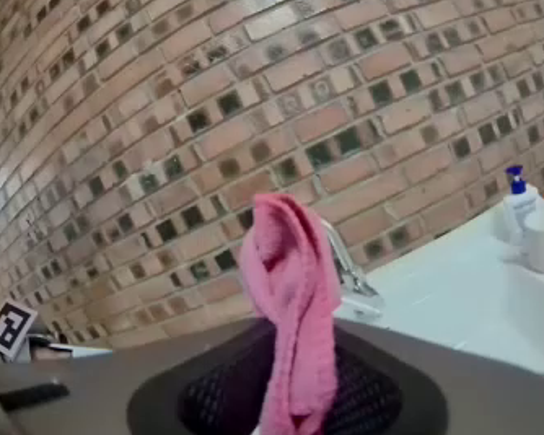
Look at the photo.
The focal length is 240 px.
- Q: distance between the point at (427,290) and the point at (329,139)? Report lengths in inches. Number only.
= 15.0
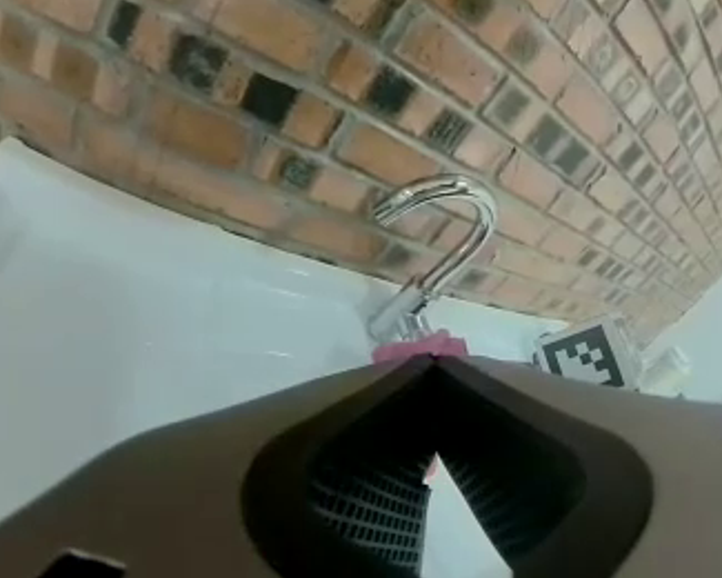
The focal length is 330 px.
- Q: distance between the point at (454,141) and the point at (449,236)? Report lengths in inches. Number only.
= 5.9
